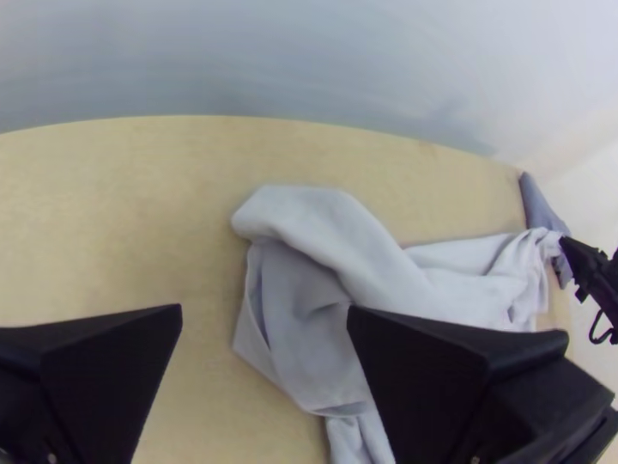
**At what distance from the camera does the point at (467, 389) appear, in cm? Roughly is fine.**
5

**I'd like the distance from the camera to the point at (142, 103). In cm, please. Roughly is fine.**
31

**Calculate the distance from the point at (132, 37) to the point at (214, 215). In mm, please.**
226

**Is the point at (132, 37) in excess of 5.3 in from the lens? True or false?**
True

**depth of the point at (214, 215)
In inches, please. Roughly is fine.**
8

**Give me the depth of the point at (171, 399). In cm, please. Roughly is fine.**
14

